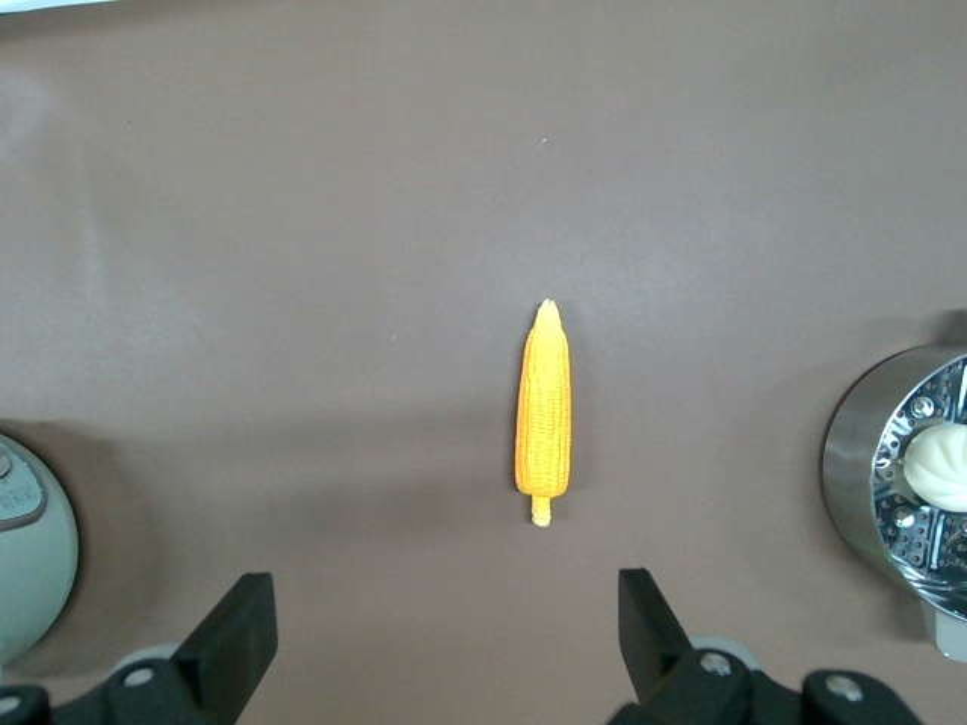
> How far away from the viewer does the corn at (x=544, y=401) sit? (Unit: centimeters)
52 centimeters
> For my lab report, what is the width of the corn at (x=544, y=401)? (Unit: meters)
0.05 meters
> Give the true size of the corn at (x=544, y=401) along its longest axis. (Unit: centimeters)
21 centimeters
